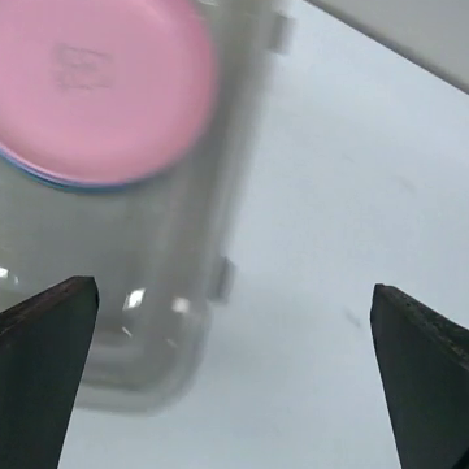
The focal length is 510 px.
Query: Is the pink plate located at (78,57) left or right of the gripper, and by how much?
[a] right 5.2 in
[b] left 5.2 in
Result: [b]
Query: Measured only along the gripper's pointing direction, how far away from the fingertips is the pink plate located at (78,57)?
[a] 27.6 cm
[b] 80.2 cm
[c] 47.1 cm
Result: [a]
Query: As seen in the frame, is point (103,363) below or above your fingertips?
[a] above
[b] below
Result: [b]
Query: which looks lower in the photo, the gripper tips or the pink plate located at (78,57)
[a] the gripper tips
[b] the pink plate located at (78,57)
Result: [a]
